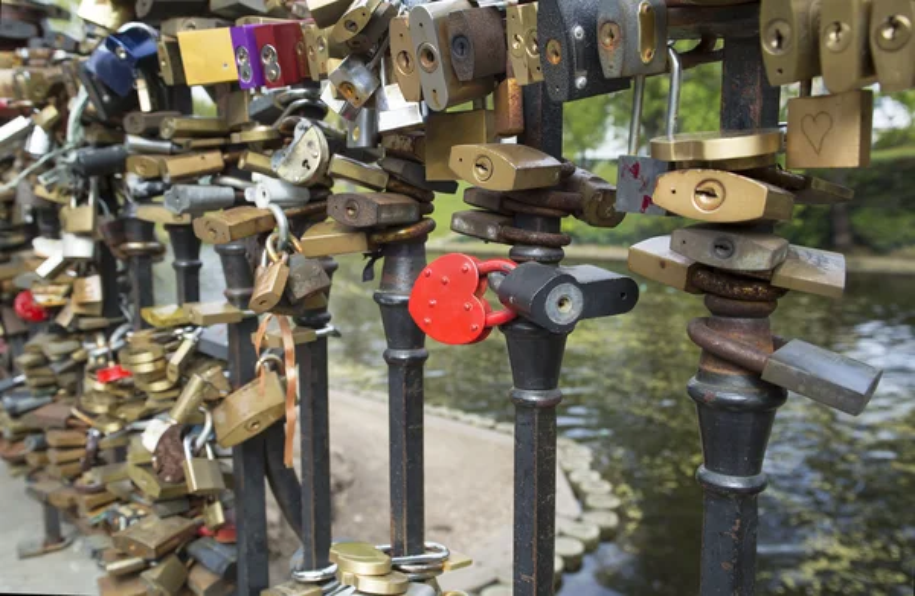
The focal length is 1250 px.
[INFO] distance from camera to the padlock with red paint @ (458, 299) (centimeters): 68.4
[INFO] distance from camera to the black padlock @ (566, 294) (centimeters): 63.7
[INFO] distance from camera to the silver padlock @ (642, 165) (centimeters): 60.7
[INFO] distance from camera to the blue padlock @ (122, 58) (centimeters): 102.9
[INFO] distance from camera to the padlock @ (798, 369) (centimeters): 56.9
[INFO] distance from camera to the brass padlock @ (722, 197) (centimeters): 56.0
